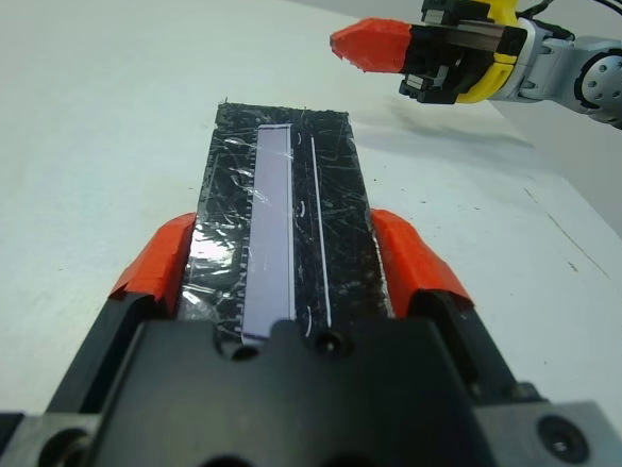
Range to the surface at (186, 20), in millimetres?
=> 374 mm
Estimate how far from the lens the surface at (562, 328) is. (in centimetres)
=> 14.8 cm
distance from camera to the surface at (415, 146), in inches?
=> 10.1 in
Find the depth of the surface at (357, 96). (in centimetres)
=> 31.2 cm
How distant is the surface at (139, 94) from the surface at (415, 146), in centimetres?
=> 20.4 cm
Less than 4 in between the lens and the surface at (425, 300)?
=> yes
